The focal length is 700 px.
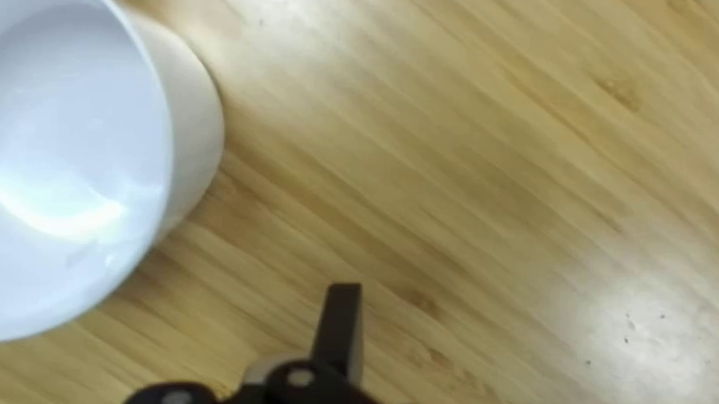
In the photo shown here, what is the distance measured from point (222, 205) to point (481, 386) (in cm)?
10.0

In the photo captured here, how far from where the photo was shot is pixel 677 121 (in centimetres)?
21.1

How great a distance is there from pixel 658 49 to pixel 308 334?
139 millimetres

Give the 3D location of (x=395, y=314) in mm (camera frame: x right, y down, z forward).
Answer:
(11, 35, 218)

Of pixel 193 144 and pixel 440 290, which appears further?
pixel 440 290

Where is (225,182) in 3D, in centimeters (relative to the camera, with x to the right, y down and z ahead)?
(-3.9, -0.6, 21.1)

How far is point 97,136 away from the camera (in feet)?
0.663

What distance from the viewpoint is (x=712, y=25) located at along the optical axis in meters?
0.207

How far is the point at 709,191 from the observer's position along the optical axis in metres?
0.214

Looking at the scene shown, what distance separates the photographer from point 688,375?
0.733 ft

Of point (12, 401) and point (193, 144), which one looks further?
point (12, 401)

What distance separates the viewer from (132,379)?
0.220 meters

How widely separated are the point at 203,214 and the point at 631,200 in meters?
0.132

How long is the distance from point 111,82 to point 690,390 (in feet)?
0.672

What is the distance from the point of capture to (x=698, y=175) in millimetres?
213

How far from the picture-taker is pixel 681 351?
222mm

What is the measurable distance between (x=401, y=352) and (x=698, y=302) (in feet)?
0.325

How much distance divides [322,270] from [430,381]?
51mm

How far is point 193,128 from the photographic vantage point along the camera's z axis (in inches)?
6.38

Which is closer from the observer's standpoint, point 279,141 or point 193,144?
point 193,144

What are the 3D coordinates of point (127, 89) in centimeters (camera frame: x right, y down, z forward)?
(-6.4, -3.1, 20.1)
